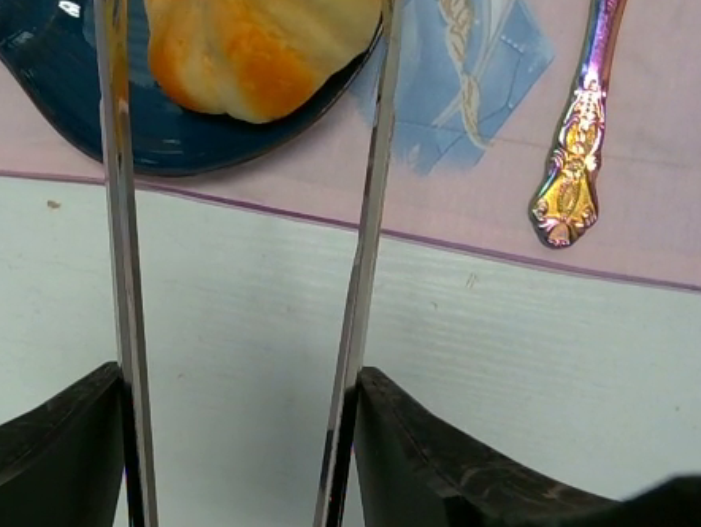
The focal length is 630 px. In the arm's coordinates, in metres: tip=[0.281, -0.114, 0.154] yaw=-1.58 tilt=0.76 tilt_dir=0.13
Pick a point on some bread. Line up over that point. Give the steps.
Bread: at (262, 8)
Spot straight below the gripper: (295, 304)
Gap right in the picture: about -0.005 m
Gap up in the picture: about 0.108 m
Picture right, in the arm's axes = (cos(yaw), sin(yaw)) = (cos(-1.58), sin(-1.58)) = (-0.009, -1.000)
Picture up, in the arm's axes = (-sin(yaw), cos(yaw)) = (1.000, -0.009)
Move = gap right * picture right + gap up * picture up = -0.005 * (-0.009, -1.000) + 0.108 * (1.000, -0.009) = (0.108, 0.004) m
Target = tip + move = (0.281, -0.114) + (0.108, 0.004) = (0.389, -0.110) m
Distance to move = sqrt(0.108^2 + 0.004^2) = 0.108 m
Lined up before moving (within 0.02 m)? 0.108 >= 0.02, so no
